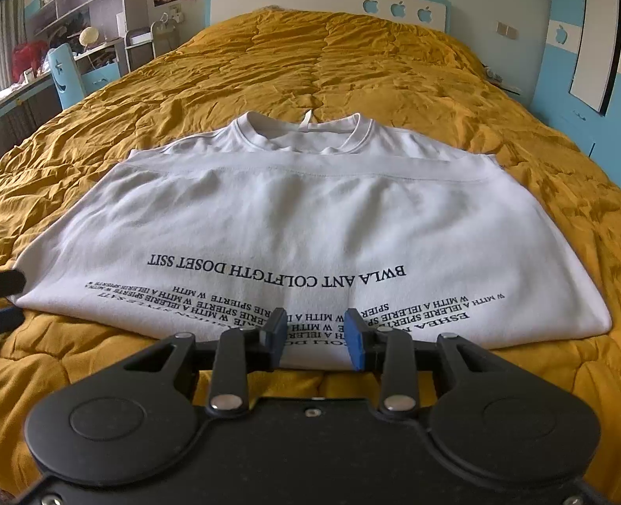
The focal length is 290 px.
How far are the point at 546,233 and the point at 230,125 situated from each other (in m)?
0.40

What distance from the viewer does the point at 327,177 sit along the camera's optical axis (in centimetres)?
27.3

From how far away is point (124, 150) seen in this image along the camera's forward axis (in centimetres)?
36.7

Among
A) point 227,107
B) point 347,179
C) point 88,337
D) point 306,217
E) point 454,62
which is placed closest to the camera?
point 88,337

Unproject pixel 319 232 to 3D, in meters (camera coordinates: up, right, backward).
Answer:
(0.014, 0.006, -0.208)

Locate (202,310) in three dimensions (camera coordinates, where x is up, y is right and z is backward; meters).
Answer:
(-0.033, -0.061, -0.154)

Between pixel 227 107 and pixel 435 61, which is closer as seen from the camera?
pixel 227 107

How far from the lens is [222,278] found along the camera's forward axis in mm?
174

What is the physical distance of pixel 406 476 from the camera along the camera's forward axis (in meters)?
0.04

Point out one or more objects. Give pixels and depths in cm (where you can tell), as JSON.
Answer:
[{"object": "quilt", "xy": [391, 74]}, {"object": "collar", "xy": [308, 129], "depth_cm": 38.7}, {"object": "shirt", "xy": [296, 216], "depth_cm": 22.3}]

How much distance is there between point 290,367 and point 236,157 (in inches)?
9.72

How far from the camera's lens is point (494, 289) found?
0.15 metres

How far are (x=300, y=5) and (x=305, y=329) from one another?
1.83m

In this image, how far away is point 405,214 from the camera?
0.22 m

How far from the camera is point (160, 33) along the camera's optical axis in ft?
3.72

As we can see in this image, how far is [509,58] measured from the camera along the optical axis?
1.29 meters

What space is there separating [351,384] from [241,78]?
2.574 feet

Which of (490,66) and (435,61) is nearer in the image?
(435,61)
